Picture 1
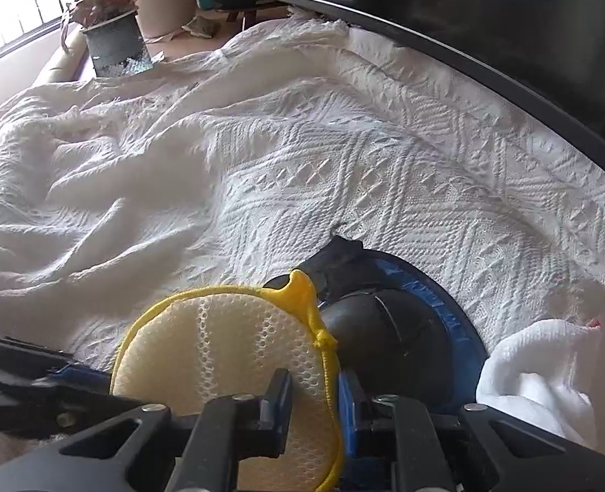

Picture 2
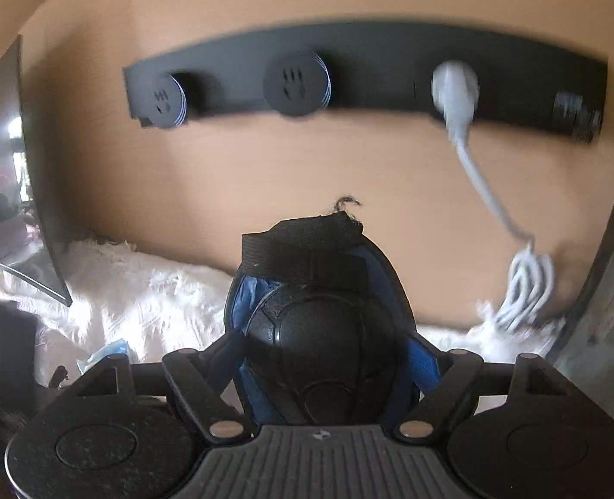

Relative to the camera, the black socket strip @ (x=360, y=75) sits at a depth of 232 mm.
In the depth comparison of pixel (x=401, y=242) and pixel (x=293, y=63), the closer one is pixel (x=293, y=63).
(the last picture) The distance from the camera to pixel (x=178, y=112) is 280 mm.
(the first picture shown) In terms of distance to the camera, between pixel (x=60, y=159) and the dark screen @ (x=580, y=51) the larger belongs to pixel (x=60, y=159).
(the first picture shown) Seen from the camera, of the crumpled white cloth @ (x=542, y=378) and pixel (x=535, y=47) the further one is pixel (x=535, y=47).
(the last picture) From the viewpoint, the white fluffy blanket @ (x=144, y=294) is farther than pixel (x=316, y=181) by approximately 101 mm.
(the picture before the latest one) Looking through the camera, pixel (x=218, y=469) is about 63 mm away.
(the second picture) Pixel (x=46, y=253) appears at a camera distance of 359 mm.
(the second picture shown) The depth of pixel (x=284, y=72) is 229 mm.
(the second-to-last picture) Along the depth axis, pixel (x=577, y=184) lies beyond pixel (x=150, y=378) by 90 mm.
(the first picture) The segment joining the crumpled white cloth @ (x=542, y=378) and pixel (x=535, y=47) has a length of 205 mm.
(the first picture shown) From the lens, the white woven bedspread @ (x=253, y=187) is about 255 mm away.
